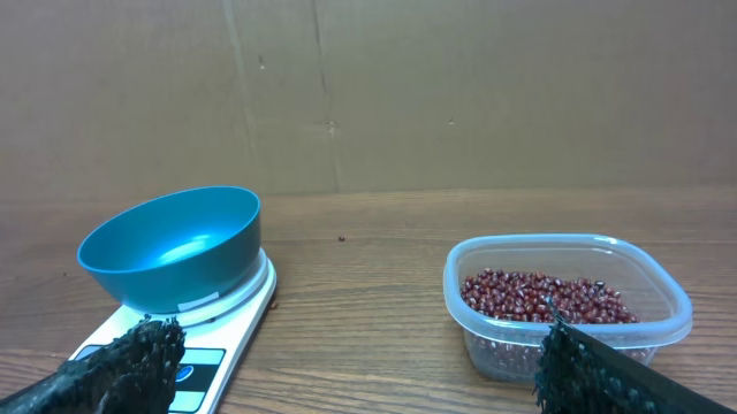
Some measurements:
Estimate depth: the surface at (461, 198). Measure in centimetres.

58.3 cm

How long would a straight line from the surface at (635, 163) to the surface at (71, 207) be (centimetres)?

100.1 cm

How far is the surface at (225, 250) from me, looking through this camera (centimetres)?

32.4 cm

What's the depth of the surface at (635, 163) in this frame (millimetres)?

552 mm

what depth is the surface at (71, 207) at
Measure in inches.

28.8 in

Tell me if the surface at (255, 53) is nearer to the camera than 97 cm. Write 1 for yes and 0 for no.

1

